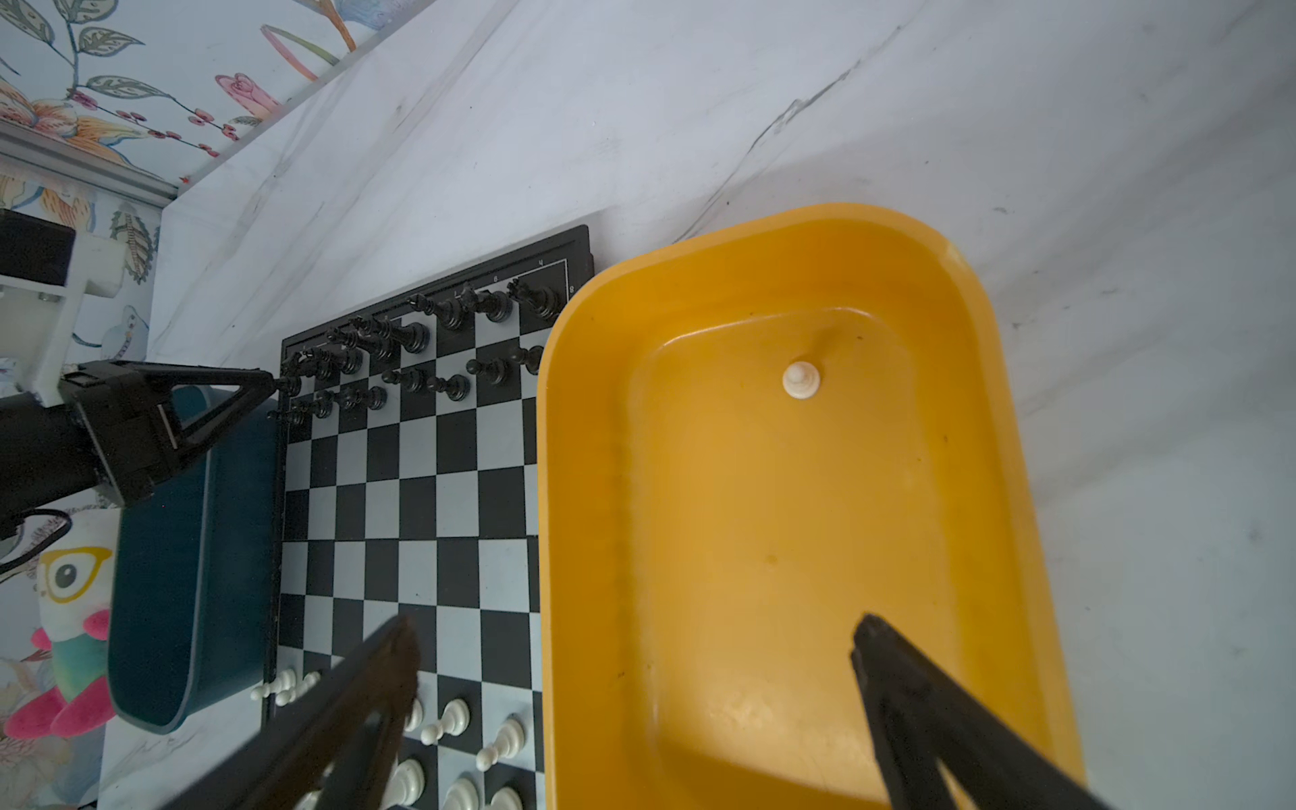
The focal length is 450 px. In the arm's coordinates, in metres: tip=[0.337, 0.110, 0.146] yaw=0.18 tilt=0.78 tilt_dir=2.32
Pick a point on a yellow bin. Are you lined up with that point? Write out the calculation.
Yellow bin: at (744, 513)
Spot straight below the gripper: (758, 545)
Gap right in the picture: about -0.006 m
Gap up in the picture: about 0.013 m
Picture right, in the arm's axes = (cos(yaw), sin(yaw)) = (cos(0.18), sin(0.18)) = (0.984, 0.179)
Picture up, in the arm's axes = (-sin(yaw), cos(yaw)) = (-0.179, 0.984)
Move = gap right * picture right + gap up * picture up = -0.006 * (0.984, 0.179) + 0.013 * (-0.179, 0.984) = (-0.008, 0.012) m
Goal = tip + move = (0.337, 0.110) + (-0.008, 0.012) = (0.329, 0.122) m
Distance to move = sqrt((-0.008)^2 + 0.012^2) = 0.014 m
Lined up (within 0.02 m)? 0.014 < 0.02, so yes
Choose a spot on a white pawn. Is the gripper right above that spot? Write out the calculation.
White pawn: at (510, 738)
Spot straight below the gripper: (758, 545)
Gap right in the picture: about -0.124 m
Gap up in the picture: about -0.094 m
Picture right, in the arm's axes = (cos(yaw), sin(yaw)) = (cos(0.18), sin(0.18)) = (0.984, 0.179)
Picture up, in the arm's axes = (-sin(yaw), cos(yaw)) = (-0.179, 0.984)
Move = gap right * picture right + gap up * picture up = -0.124 * (0.984, 0.179) + (-0.094) * (-0.179, 0.984) = (-0.105, -0.115) m
Goal = tip + move = (0.337, 0.110) + (-0.105, -0.115) = (0.232, -0.005) m
Distance to move = sqrt((-0.105)^2 + (-0.115)^2) = 0.156 m
Lined up (within 0.02 m)? 0.156 >= 0.02, so no
